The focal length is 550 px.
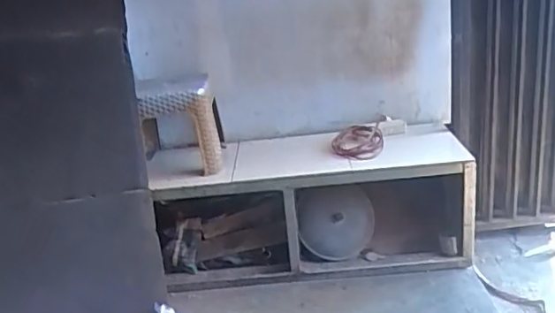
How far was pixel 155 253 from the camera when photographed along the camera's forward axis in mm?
1515

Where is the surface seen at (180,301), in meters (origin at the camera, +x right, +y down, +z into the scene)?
(-0.318, 0.474, 1.807)

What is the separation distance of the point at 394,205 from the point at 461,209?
0.215m

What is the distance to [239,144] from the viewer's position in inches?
75.50

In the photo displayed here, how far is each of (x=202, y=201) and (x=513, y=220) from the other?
4.378 ft

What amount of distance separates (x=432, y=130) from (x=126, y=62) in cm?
111.9

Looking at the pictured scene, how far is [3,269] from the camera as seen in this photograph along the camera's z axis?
1.419m

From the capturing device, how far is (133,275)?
145.0 cm

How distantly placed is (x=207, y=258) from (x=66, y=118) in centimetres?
69.1

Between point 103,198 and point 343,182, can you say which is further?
point 343,182

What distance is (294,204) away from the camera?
5.717ft

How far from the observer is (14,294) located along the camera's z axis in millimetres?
1418

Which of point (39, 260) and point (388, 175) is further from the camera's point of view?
point (388, 175)

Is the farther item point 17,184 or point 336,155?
point 336,155

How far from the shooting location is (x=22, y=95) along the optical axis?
4.525ft

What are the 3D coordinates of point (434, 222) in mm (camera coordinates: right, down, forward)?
(522, 219, 1833)

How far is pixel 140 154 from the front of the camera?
1.547 m

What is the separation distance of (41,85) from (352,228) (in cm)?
104.5

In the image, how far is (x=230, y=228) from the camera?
185.0cm

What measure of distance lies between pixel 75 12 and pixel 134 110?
1.013 feet

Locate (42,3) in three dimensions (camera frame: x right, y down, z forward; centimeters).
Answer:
(-55.7, -36.2, 130.6)
